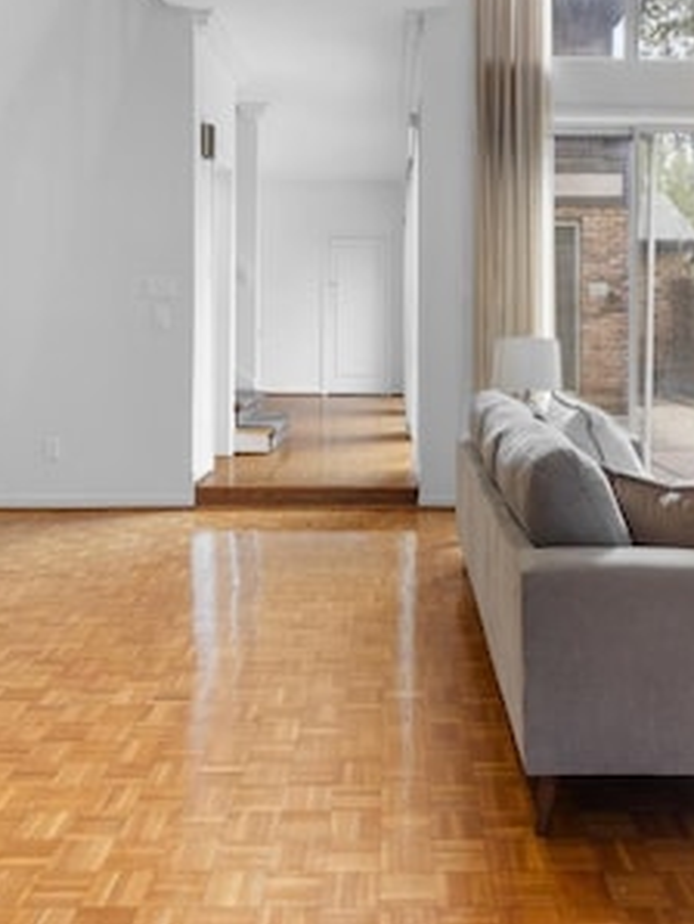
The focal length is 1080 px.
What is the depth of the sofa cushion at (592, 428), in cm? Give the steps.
Edge pixels: (549, 395), (644, 473)
Physical size ~ 43.1 cm
Apparent size = sqrt((644 - 549)**2 + (473 - 395)**2) = 123 px
Depth = focal length * physical size / apparent size = 1080 * 43.1 / 123 = 378.4 cm
